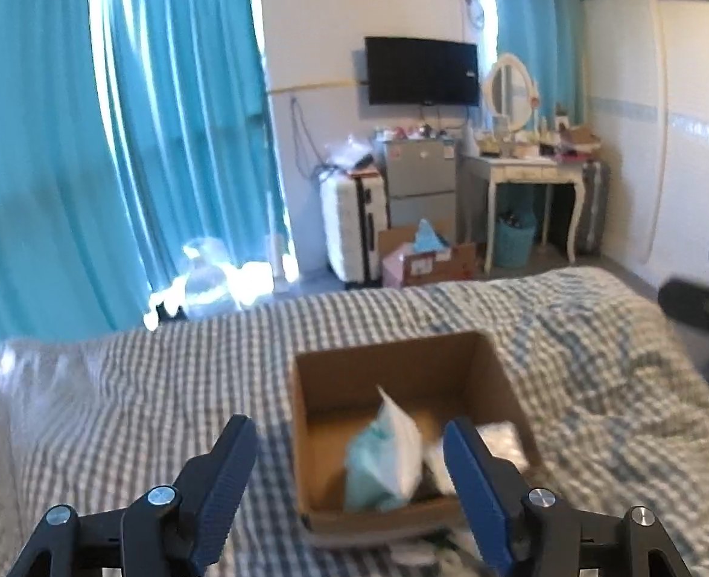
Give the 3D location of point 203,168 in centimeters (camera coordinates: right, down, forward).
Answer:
(-89.0, -73.4, 202.6)

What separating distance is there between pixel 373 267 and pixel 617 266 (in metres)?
1.75

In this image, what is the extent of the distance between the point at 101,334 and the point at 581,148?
112.32 inches

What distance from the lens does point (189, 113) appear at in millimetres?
1859

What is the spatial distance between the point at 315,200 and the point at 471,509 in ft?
7.28

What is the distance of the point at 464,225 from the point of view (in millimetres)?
2294

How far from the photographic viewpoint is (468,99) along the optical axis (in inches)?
80.75

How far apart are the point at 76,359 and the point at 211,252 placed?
1433mm

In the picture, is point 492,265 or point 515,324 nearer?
point 515,324

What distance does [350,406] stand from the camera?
1.453 ft

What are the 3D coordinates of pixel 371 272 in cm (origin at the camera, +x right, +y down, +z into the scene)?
(9.3, -8.7, 206.0)

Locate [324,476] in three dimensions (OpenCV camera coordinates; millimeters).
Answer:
(-33, 205, 371)

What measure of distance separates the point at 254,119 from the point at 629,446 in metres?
2.25

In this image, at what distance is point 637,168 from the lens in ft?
6.10

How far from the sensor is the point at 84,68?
1.28 metres

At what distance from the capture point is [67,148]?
1.21m

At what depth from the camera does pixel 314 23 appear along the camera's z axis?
173.3 centimetres

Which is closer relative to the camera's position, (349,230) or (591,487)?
(591,487)

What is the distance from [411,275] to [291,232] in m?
0.91

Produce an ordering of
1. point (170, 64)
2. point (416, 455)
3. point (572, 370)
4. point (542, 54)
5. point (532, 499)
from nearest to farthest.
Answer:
point (532, 499), point (416, 455), point (572, 370), point (170, 64), point (542, 54)

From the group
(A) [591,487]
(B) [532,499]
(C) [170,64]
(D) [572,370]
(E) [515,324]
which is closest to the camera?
(B) [532,499]

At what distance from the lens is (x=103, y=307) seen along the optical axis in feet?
4.70
